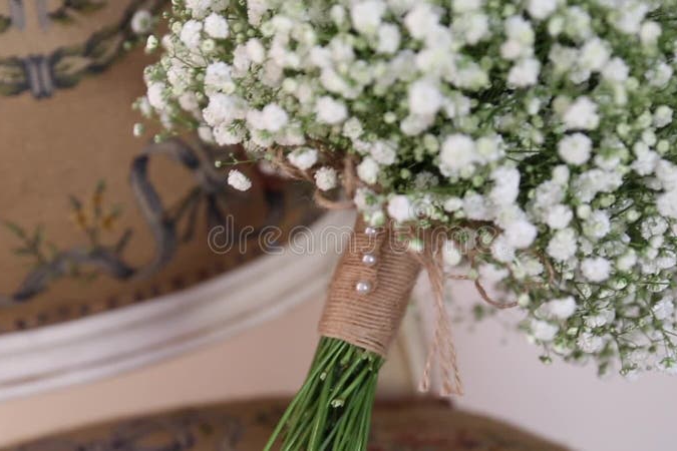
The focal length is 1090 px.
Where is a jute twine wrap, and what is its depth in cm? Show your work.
Pixel: (384, 284)
Opposite edges: (282, 149), (450, 394)
Apparent span = √((450 − 282)² + (394 − 149)²) = 297 px
Actual span ≈ 12.5 cm
Distance from the camera = focal length × actual span ÷ apparent span = 1090 × 12.5 ÷ 297 = 45.9 cm
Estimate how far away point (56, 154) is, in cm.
52.3
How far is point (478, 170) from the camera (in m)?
0.397
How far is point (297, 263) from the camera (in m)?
0.623
